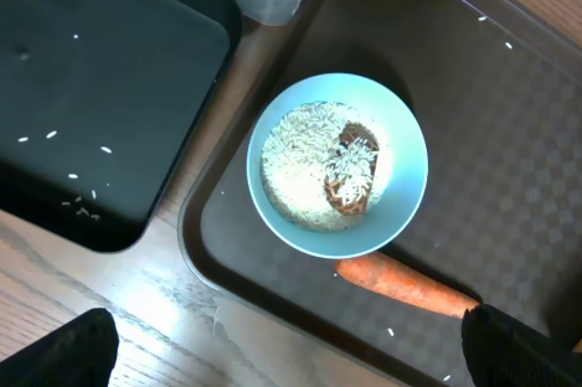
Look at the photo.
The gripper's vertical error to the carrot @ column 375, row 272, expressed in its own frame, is 4.3 in down.
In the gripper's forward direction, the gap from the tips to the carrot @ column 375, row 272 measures 6.3 in.
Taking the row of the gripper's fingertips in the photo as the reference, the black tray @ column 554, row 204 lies above it.
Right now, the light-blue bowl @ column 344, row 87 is 8.5 in from the gripper tips.
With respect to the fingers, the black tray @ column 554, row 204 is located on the right.
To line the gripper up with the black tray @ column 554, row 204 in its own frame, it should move 8.6 in to the right and 3.5 in down.
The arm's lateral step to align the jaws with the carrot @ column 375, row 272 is 2.4 in to the right.
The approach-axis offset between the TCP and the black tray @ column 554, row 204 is 8.8 in.
